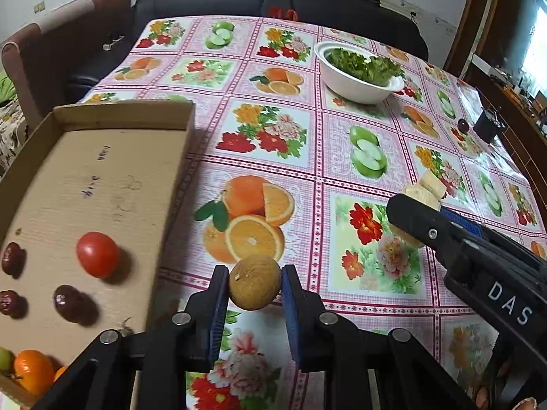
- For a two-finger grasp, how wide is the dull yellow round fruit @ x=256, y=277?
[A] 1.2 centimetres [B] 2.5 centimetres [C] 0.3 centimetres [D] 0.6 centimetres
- [B] 2.5 centimetres
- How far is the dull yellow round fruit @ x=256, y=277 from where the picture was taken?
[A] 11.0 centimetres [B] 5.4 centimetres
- [A] 11.0 centimetres
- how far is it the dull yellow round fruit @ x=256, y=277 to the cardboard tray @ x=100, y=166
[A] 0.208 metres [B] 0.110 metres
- [A] 0.208 metres
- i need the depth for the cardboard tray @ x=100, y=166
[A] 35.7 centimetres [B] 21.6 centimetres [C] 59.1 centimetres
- [B] 21.6 centimetres
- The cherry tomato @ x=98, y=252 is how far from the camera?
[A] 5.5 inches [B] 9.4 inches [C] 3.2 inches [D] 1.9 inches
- [A] 5.5 inches
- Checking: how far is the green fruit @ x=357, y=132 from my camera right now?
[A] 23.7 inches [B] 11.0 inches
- [B] 11.0 inches
